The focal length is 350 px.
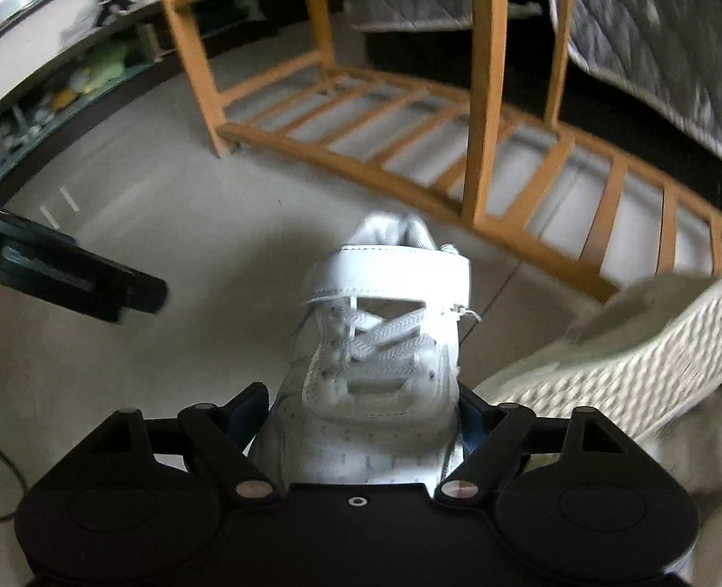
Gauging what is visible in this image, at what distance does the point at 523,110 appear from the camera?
387mm

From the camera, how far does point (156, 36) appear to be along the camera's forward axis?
2.400ft

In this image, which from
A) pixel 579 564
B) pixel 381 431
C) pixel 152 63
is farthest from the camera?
pixel 152 63

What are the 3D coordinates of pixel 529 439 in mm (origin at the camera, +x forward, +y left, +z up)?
(77, -43, -37)

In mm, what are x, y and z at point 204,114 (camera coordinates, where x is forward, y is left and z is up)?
(446, 236, 272)

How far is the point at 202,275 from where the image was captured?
33.2 cm

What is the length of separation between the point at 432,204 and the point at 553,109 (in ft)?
0.75

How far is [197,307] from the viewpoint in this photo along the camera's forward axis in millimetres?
307

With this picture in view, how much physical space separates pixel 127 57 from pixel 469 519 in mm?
1385

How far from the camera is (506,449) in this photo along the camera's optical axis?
0.224 feet

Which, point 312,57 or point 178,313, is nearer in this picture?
point 178,313

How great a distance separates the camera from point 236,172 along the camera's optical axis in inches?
17.90

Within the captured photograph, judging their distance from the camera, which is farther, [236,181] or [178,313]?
[236,181]

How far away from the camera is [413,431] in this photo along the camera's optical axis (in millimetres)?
98

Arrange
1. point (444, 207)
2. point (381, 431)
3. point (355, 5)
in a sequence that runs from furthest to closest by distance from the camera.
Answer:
point (355, 5)
point (444, 207)
point (381, 431)

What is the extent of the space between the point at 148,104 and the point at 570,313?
1.10 metres

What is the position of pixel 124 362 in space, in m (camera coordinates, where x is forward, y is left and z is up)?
(0.278, 0.228, -0.064)

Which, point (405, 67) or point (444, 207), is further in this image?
point (405, 67)

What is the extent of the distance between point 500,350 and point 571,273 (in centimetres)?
8.0

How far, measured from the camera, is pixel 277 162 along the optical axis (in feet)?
1.48

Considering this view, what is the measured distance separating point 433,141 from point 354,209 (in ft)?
0.57

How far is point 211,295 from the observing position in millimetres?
313
